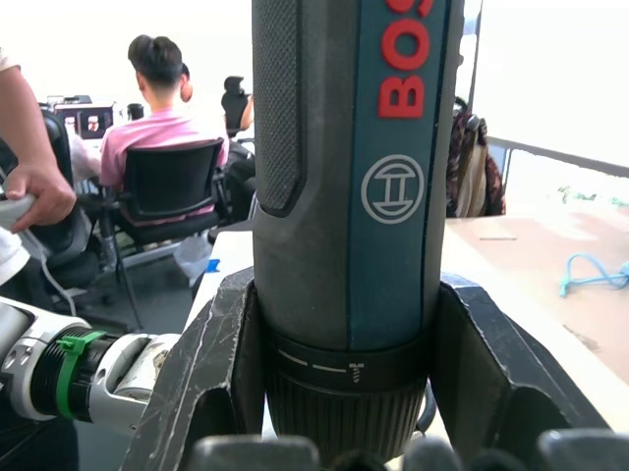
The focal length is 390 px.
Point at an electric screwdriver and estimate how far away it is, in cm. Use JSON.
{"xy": [355, 76], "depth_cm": 5.7}
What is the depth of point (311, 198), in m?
0.063
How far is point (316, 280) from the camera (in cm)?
6.6
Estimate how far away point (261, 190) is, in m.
0.070
